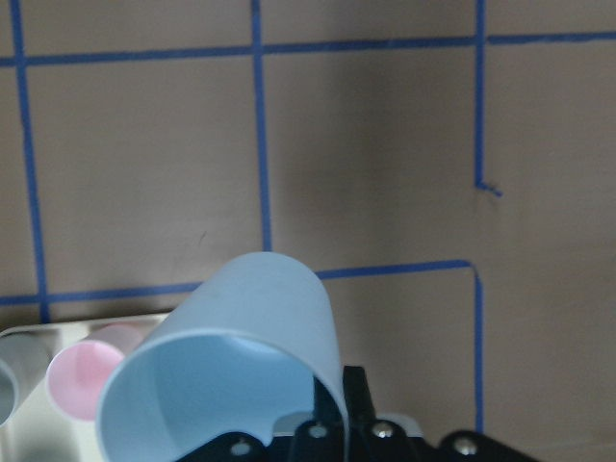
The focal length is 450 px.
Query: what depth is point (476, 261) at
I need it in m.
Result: 0.514 metres
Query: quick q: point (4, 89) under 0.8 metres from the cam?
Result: yes
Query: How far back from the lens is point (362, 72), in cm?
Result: 47.8 centimetres
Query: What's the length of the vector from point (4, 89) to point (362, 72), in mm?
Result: 367 millimetres
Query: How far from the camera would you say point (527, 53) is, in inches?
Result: 19.3 inches
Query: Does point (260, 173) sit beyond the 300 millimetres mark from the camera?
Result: yes
